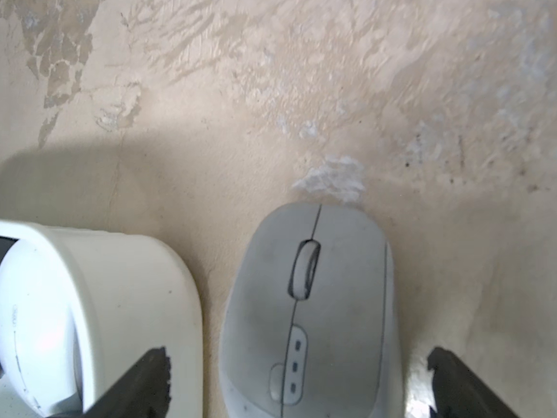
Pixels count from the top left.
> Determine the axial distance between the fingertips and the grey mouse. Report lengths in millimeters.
roughly 13 millimetres
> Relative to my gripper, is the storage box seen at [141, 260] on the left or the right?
left
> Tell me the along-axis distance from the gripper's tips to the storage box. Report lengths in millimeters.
roughly 53 millimetres
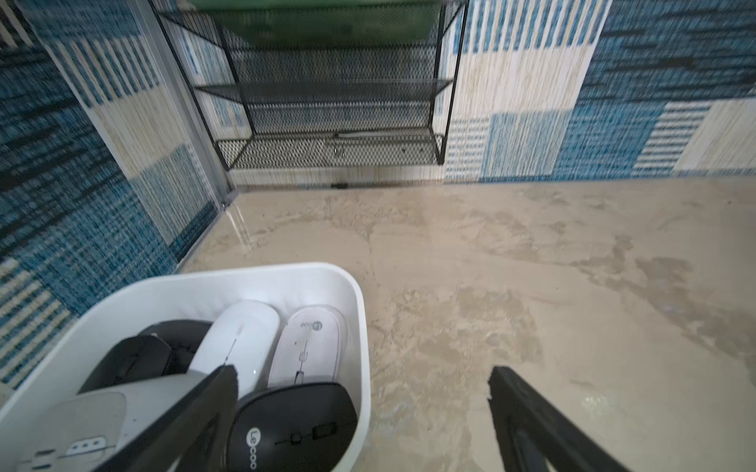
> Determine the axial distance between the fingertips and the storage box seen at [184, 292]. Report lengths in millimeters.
roughly 143 millimetres
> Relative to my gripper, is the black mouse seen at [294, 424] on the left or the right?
left
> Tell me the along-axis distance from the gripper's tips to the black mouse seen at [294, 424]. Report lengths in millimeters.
roughly 39 millimetres
